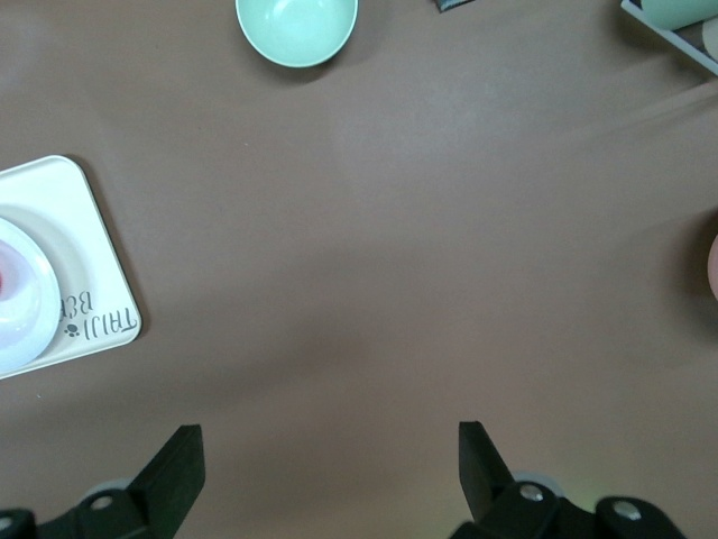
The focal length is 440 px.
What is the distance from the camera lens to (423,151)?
1.804 ft

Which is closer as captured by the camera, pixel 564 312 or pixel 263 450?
pixel 564 312

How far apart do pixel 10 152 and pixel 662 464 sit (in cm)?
99.9

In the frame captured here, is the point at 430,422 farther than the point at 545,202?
Yes

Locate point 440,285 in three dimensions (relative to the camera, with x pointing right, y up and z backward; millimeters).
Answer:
(105, -19, -582)

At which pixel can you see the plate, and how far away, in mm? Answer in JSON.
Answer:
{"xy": [22, 302], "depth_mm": 605}

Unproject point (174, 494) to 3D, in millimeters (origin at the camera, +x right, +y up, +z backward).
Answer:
(-54, -64, -124)

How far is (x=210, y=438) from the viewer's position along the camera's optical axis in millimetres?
638

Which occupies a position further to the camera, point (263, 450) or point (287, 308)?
point (263, 450)

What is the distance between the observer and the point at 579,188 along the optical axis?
21.69 inches

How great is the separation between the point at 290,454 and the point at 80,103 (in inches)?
21.90

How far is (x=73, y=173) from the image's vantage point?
56.8 cm

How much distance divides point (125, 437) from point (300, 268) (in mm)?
373

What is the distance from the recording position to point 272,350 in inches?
23.97

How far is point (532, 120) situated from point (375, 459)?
1.681 feet

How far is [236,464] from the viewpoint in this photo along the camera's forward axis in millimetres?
645

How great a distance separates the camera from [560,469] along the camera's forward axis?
2.059 feet

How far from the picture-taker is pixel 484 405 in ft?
2.010
